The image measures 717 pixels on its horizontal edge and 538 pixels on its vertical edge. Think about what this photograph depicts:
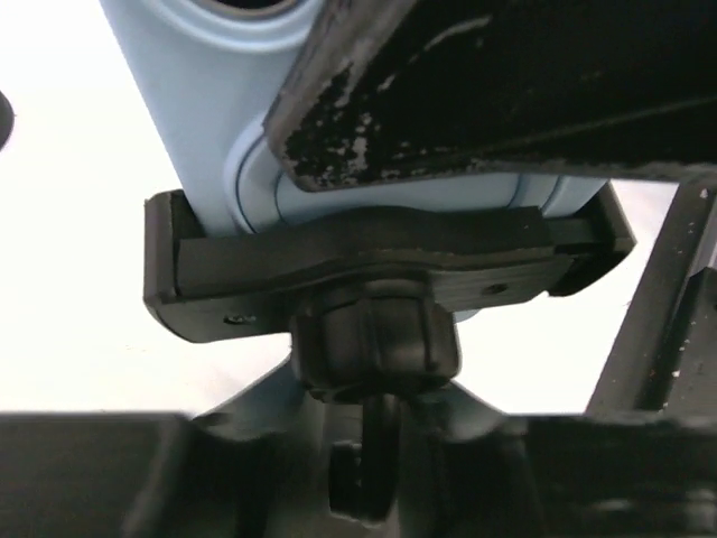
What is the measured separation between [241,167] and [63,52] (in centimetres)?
42.4

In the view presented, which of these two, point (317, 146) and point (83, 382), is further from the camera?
point (83, 382)

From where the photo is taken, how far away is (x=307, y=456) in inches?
3.87

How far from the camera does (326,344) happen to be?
0.255 ft

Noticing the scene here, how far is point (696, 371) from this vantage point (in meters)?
0.293

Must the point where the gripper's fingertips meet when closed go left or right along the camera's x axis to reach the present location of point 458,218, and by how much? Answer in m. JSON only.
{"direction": "right", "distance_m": 0.019}

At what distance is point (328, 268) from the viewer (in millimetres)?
74

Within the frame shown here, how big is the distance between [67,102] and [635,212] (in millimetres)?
468

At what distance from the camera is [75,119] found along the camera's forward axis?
0.343 m

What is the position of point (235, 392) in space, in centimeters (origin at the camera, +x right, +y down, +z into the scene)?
(-7.7, 7.3, 26.4)

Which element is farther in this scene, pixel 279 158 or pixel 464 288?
pixel 464 288

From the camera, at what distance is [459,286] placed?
8.4 centimetres

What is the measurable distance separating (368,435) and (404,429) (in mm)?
12

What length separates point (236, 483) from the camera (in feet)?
0.170

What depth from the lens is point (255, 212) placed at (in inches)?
2.99

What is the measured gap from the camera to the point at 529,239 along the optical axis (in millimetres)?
78

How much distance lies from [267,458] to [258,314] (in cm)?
2.8

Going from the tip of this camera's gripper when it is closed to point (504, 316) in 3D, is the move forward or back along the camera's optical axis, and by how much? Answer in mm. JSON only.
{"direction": "forward", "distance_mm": 154}

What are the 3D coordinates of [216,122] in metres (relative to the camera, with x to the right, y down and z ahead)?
(-0.020, -0.021, 0.060)

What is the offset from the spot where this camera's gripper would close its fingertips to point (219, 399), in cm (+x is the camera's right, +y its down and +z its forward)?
(-8.4, 5.9, 11.2)

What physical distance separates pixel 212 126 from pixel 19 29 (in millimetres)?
462

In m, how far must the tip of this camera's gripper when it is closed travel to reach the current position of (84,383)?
0.202

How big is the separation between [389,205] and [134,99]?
0.364m

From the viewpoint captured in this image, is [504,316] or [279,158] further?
[504,316]

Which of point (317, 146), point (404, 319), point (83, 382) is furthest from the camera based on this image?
point (83, 382)

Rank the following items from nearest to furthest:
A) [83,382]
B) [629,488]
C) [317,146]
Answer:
[629,488]
[317,146]
[83,382]

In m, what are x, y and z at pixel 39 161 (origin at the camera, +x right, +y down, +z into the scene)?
(-0.240, -0.082, 0.322)
